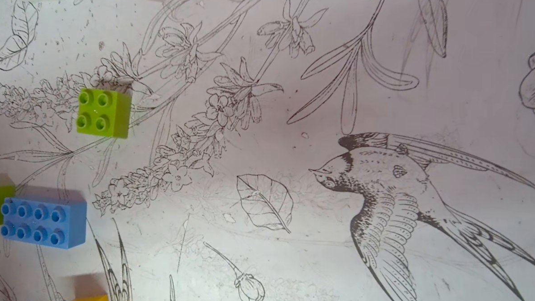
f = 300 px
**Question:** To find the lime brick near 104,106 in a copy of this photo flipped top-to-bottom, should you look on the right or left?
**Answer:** Left.

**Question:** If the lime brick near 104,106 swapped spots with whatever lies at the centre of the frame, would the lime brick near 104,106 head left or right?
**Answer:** Right.

